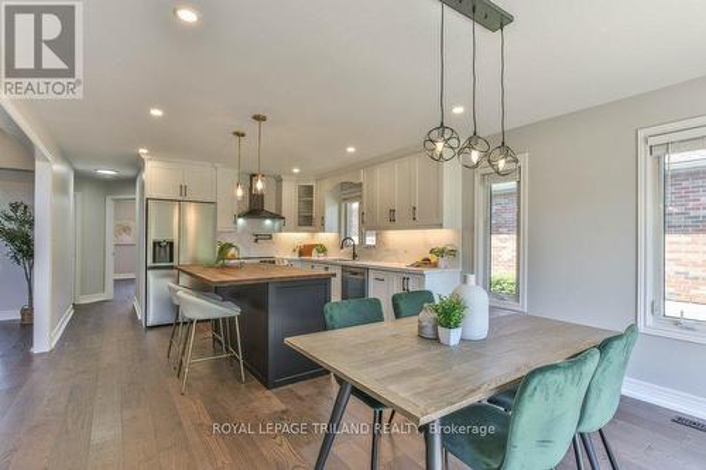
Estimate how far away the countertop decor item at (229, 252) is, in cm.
401.6
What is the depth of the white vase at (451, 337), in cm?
167.9
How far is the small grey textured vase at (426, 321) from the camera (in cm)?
178.6
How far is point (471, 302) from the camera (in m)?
1.770
